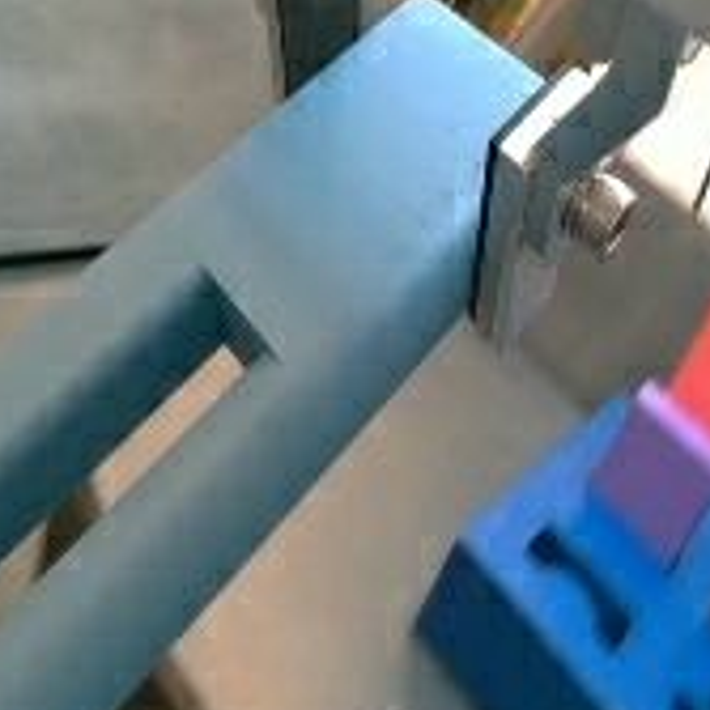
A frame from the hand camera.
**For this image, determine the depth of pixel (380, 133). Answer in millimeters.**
~192mm

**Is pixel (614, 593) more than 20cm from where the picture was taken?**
yes

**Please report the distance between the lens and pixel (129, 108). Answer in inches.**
~16.8in

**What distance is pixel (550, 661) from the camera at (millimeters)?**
~273mm

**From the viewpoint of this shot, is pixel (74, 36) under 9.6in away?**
no

